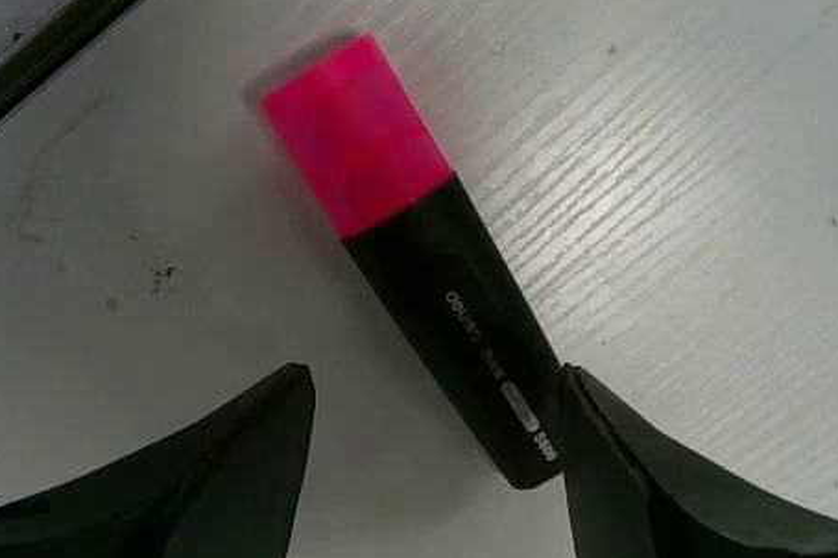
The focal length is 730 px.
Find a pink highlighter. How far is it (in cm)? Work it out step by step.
Location: (395, 202)
Edge pixels: (382, 301), (489, 235)
Span in the image = √((489 − 382)² + (301 − 235)²) = 126 px
Real span ≈ 2.6 cm
Depth = focal length × real span / span in the image = 730 × 2.6 / 126 = 15.1 cm
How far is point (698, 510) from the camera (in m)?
0.075
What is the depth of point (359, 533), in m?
0.176
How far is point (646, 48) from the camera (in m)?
0.156
